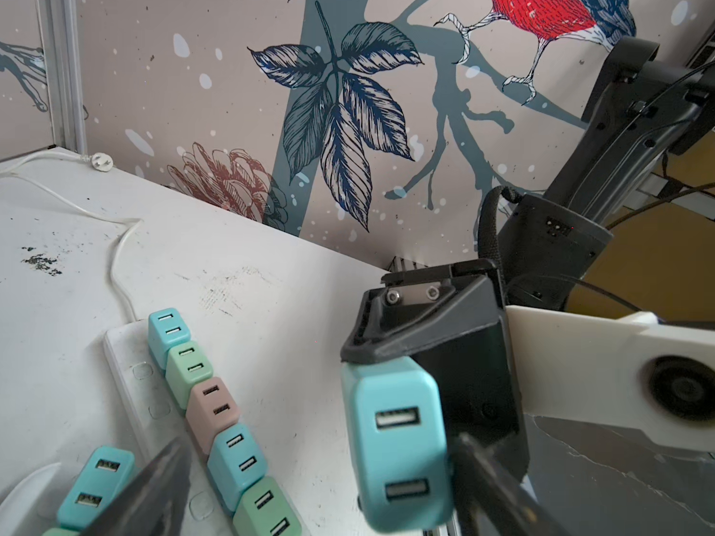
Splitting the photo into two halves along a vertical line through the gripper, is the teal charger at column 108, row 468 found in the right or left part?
left
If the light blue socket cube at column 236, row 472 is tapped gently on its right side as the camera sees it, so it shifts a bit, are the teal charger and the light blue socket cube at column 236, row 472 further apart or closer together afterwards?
closer together
